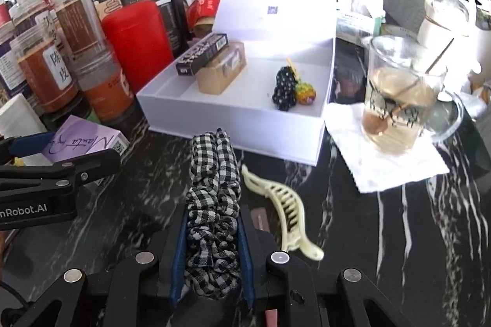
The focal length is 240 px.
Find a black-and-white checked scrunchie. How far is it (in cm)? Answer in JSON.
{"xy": [213, 195], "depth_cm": 11.5}
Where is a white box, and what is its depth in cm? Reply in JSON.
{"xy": [172, 102], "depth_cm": 26.7}
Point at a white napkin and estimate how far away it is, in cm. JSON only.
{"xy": [376, 171], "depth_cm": 20.3}
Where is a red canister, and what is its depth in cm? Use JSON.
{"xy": [135, 31], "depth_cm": 32.6}
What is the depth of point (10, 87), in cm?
24.9
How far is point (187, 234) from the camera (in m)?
0.101
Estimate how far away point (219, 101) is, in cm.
33.9
